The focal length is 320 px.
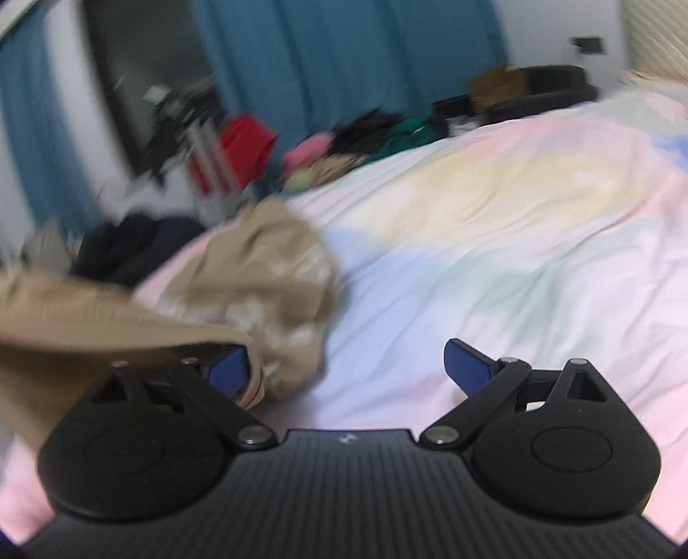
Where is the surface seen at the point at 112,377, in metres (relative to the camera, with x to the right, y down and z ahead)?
(-0.067, 0.030, 0.068)

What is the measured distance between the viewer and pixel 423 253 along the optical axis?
1.030 ft

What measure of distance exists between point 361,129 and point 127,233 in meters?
1.076

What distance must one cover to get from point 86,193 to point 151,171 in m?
0.485

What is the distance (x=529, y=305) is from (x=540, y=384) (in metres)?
0.160

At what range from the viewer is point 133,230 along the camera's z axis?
0.492 metres

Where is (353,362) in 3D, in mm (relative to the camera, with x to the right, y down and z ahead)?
(2, 70, 234)

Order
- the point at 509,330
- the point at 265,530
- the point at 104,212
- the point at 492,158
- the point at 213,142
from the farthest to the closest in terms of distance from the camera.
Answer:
the point at 104,212, the point at 213,142, the point at 492,158, the point at 509,330, the point at 265,530

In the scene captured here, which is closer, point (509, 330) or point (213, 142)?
point (509, 330)

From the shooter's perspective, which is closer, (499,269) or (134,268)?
(499,269)

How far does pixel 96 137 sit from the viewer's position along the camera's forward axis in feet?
4.501

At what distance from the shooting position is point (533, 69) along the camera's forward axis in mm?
1226

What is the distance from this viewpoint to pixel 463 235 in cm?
31.9

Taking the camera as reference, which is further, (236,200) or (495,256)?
(236,200)

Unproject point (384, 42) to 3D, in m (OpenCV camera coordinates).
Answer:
(0.171, -1.138, 1.299)

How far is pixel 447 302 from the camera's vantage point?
249mm

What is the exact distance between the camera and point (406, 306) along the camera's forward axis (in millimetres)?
260

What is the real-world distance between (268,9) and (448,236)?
63.22 inches

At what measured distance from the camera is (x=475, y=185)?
39.9 centimetres

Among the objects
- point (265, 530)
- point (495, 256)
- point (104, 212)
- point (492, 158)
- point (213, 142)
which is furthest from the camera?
point (104, 212)

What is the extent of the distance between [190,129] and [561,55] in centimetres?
178.7

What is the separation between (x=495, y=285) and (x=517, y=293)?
2.1 cm

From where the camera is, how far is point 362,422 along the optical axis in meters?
0.193
